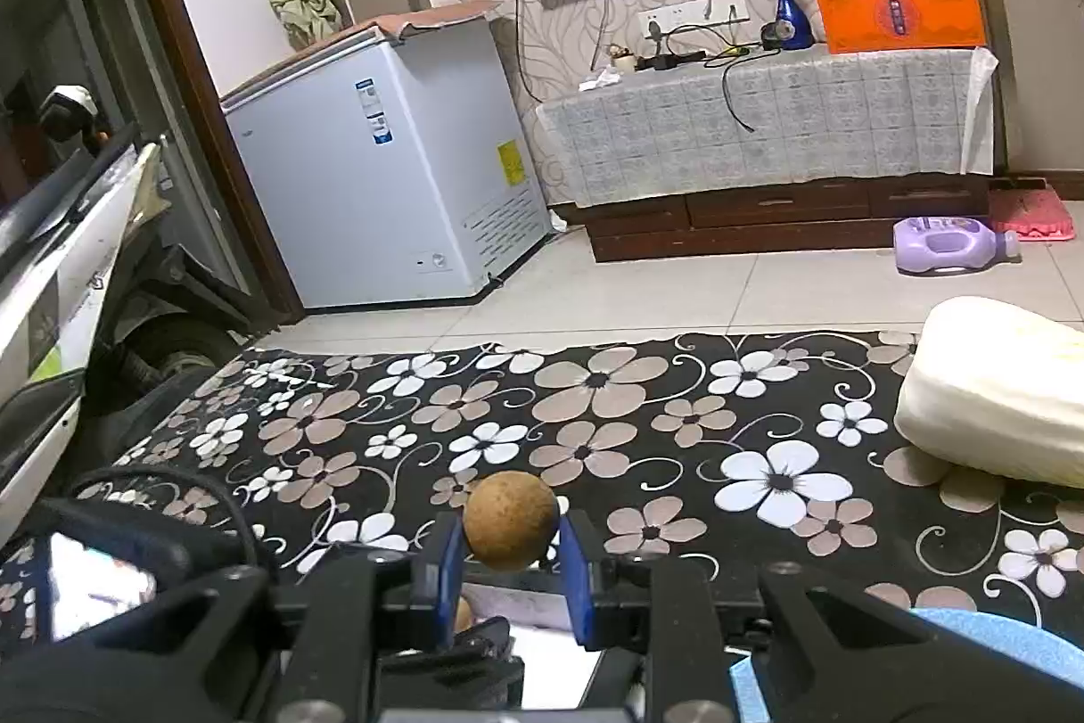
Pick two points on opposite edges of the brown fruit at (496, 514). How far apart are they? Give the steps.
Physical size ≈ 1.8 cm
Edges: (468, 500), (549, 540)
Size in the image = sqrt((549 - 468)^2 + (540 - 500)^2) = 90 px
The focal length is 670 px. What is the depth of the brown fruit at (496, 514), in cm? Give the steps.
Depth = focal length * physical size / size in the image = 670 * 1.8 / 90 = 13.4 cm
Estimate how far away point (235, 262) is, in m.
2.326
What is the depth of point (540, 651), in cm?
29.2
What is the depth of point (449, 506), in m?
0.420
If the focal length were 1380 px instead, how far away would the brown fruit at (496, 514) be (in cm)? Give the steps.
Depth = focal length * physical size / size in the image = 1380 * 1.8 / 90 = 27.6 cm
